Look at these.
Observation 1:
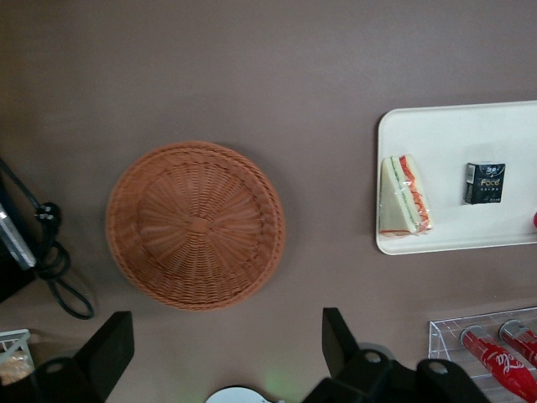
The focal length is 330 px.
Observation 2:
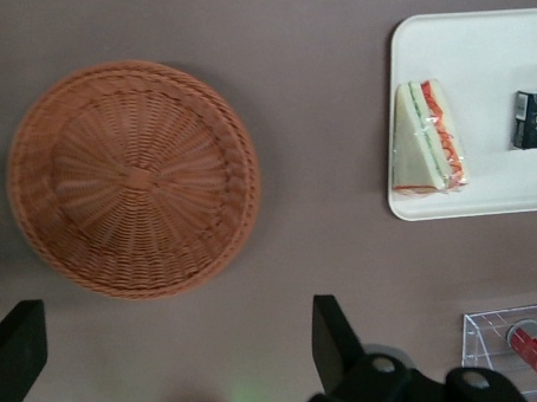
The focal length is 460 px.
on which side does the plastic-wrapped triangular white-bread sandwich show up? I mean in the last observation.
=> right
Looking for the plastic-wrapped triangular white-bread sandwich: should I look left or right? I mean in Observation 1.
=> right
